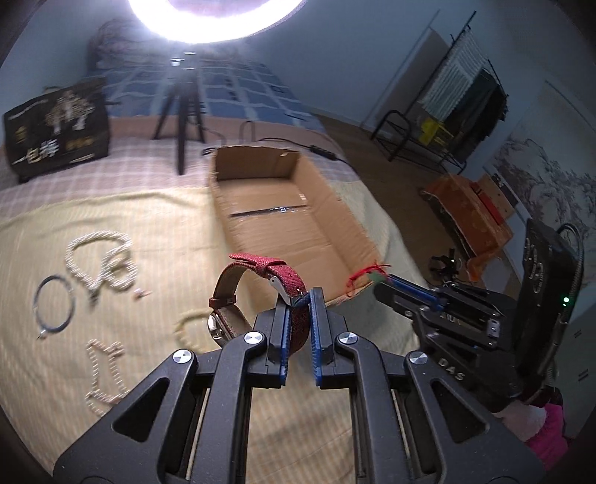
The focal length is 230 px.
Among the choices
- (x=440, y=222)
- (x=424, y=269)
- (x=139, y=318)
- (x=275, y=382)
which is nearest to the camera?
(x=275, y=382)

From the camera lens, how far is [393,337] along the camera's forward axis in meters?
0.299

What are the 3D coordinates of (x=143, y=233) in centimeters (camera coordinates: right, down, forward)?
(-19.9, -0.2, 24.6)

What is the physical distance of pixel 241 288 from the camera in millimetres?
261

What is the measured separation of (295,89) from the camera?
1531 millimetres

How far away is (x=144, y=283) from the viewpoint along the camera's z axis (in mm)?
213

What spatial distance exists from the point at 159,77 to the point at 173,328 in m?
0.866

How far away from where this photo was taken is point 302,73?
142.7cm

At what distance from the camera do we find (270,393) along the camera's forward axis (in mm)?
200

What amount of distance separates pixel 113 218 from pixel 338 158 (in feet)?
1.700

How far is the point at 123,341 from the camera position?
0.165 metres

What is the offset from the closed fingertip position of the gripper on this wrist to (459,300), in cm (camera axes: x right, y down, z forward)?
(13.1, 1.8, 1.7)

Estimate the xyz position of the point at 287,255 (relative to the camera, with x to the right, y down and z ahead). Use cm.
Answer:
(-1.5, 2.8, 31.4)

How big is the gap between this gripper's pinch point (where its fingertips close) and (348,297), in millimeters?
125

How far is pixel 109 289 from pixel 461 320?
1.144ft

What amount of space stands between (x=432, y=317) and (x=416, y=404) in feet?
0.338

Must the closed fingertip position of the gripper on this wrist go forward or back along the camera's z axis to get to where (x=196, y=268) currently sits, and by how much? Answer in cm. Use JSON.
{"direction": "forward", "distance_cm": 12.3}

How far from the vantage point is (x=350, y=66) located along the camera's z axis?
56.91 inches

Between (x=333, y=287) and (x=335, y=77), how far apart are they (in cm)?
182.1

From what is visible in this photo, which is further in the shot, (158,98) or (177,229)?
(158,98)

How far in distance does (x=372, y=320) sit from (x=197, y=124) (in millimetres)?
455

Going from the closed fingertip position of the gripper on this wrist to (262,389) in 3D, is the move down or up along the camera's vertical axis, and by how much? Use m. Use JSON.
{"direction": "down", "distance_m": 0.128}

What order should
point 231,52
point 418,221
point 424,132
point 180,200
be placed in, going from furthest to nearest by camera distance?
1. point 424,132
2. point 418,221
3. point 231,52
4. point 180,200

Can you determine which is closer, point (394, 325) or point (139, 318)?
point (139, 318)

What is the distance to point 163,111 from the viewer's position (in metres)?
0.318

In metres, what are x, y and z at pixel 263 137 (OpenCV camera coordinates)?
(-0.082, -0.227, 0.498)

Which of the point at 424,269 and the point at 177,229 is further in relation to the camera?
the point at 424,269
